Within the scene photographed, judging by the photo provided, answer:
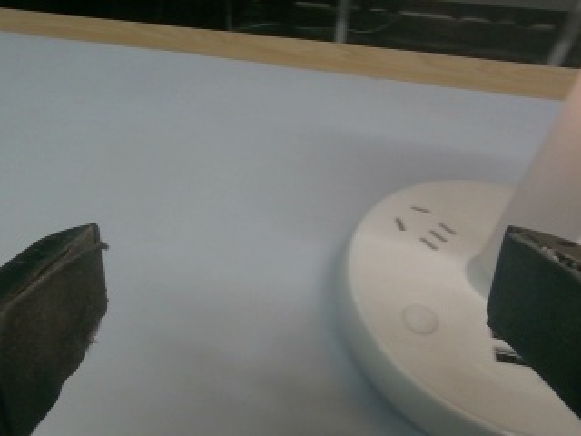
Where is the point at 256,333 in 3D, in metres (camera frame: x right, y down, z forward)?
(-0.015, 0.051, 0.173)

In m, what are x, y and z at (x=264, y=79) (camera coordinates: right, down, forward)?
(-0.022, -0.113, 0.319)

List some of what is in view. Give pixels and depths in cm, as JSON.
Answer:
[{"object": "base button", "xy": [420, 320], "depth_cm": 14.6}]

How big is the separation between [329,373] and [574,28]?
1.590 metres

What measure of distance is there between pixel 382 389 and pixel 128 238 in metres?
0.143

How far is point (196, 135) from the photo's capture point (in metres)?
0.268

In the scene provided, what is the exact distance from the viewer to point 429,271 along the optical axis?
16.0cm

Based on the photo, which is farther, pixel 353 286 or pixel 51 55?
pixel 51 55

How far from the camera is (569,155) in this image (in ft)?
0.361

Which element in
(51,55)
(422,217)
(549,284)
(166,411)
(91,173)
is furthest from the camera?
(51,55)

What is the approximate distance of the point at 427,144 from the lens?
0.875 ft

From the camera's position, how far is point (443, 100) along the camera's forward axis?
30.2 centimetres

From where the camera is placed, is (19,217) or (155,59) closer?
(19,217)

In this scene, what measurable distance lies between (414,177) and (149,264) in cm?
16.1

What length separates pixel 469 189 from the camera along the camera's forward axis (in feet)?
0.636

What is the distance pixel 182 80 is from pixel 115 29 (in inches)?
6.31

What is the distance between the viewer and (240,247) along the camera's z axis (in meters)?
0.204

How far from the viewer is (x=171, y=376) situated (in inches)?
6.22
